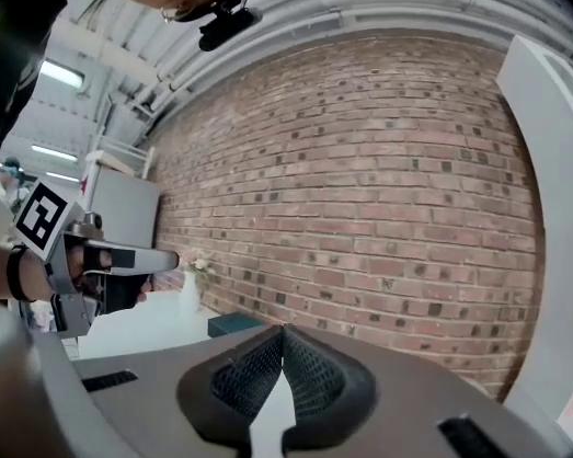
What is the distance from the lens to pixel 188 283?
731 mm

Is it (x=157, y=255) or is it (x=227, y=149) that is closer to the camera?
(x=157, y=255)

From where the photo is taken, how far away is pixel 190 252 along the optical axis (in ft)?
2.36

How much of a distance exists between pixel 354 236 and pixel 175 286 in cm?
118.7

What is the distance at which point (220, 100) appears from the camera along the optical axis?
1.13 metres

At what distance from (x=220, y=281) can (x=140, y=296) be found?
2.219ft

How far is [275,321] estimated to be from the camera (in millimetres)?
630

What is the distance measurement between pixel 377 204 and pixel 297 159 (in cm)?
38.6

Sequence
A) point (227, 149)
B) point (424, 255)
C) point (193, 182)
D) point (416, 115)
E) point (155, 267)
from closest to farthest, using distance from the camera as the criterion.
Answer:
1. point (155, 267)
2. point (424, 255)
3. point (416, 115)
4. point (227, 149)
5. point (193, 182)

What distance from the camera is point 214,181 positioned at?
94.9cm

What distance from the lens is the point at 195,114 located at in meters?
1.29

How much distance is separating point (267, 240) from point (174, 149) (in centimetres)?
143.7

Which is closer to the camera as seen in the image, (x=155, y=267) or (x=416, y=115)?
(x=155, y=267)

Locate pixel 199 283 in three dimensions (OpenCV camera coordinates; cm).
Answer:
(-51.5, 31.8, 88.3)

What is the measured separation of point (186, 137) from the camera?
4.139 ft

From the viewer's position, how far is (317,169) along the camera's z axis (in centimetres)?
65.7

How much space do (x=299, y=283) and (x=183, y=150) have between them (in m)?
1.44

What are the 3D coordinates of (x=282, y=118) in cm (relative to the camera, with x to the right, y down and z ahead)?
(-2.1, -58.0, 79.1)

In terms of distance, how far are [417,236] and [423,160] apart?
0.28 m

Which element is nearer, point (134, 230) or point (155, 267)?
point (155, 267)

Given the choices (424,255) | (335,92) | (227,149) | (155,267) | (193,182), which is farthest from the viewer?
(193,182)

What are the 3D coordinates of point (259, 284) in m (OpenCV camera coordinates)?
(-0.120, 0.242, 0.694)

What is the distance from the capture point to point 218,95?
3.829ft
